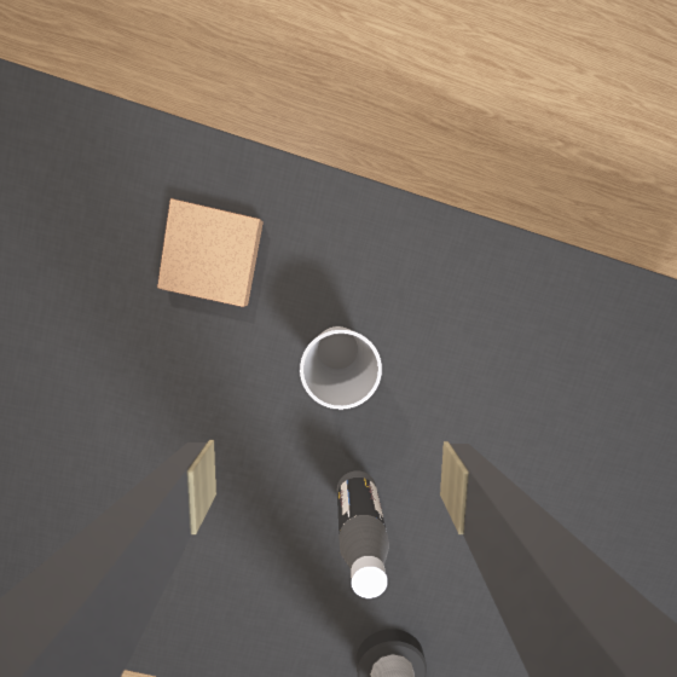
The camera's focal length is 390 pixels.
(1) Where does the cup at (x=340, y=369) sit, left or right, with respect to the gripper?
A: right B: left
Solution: A
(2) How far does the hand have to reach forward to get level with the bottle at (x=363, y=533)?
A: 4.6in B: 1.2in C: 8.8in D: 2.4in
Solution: C
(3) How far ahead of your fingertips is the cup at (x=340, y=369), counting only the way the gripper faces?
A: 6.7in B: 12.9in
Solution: B
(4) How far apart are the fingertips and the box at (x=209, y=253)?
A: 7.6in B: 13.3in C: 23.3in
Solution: B
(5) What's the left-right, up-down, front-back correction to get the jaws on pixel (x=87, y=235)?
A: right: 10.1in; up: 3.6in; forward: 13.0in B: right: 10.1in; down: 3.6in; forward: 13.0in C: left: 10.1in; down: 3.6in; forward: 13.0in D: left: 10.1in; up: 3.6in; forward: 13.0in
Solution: D
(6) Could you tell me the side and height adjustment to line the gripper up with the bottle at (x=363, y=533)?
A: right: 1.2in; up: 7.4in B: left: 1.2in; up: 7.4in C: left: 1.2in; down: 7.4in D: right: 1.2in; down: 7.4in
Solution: D
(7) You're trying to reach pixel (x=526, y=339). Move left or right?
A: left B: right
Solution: B
